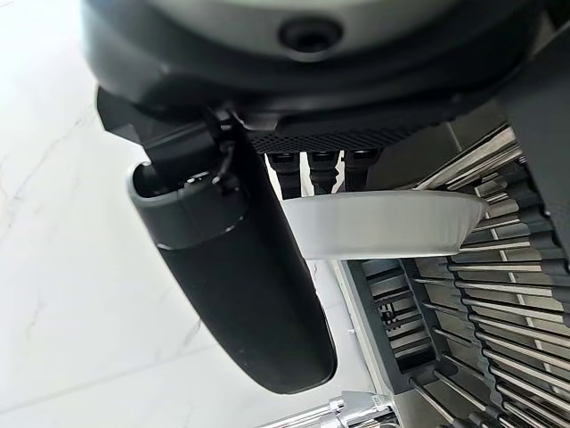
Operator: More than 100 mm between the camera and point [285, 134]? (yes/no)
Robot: No.
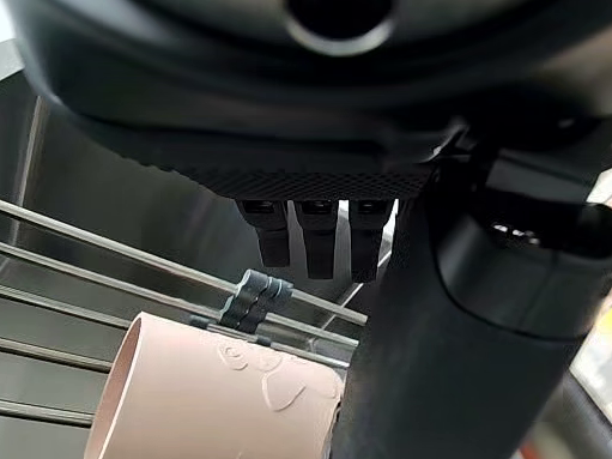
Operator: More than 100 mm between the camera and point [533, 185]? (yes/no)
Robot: No.
